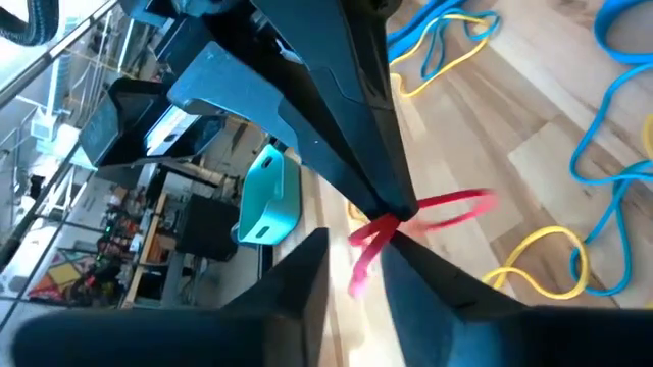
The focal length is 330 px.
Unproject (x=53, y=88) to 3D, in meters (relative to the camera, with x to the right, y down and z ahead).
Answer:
(-3.263, -1.164, 3.877)

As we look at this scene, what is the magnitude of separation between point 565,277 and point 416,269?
158 millimetres

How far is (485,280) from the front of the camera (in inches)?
8.64

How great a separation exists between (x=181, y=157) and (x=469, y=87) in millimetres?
248

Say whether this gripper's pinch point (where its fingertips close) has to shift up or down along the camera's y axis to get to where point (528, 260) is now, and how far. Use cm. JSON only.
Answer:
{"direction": "down", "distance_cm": 2.7}

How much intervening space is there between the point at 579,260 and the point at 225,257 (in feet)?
11.885

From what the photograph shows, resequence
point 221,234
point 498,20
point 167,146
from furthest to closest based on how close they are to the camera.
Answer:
1. point 221,234
2. point 498,20
3. point 167,146

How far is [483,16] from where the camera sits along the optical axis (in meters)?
0.306

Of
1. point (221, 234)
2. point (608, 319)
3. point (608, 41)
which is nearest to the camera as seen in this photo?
point (608, 319)

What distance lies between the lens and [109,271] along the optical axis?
3.280 meters

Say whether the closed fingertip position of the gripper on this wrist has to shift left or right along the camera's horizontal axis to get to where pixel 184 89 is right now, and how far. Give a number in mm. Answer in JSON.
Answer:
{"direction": "left", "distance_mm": 55}

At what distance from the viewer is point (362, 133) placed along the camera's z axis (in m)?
0.093

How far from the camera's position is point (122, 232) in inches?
140.36

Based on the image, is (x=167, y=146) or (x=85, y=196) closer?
(x=167, y=146)

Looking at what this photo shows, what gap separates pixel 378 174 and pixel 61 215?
16.050 ft

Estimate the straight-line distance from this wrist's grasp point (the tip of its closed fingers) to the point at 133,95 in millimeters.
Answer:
100

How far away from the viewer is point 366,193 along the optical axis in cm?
9.8

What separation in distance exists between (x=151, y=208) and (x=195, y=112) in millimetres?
4031

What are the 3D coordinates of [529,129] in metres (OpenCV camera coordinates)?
(0.141, -0.040, 0.230)

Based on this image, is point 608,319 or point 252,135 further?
point 252,135

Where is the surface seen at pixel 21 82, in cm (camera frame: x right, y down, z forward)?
(-321.8, -109.4, 343.5)

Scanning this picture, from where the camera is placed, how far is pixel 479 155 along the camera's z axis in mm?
260

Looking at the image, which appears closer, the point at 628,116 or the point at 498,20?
the point at 628,116

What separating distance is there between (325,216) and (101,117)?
12.90 inches

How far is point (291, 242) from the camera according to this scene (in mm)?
489

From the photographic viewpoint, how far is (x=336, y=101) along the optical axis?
9.3cm

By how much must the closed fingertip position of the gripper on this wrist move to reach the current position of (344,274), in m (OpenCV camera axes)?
(0.007, 0.076, 0.245)
